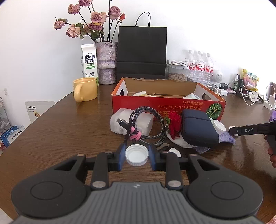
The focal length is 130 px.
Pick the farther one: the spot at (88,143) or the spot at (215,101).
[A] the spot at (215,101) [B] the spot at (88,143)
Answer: [A] the spot at (215,101)
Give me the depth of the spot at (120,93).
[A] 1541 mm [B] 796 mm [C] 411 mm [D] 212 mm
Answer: [C] 411 mm
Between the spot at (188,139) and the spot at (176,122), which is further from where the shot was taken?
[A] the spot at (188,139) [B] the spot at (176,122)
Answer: [B] the spot at (176,122)
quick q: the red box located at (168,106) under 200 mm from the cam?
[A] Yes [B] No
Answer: [B] No
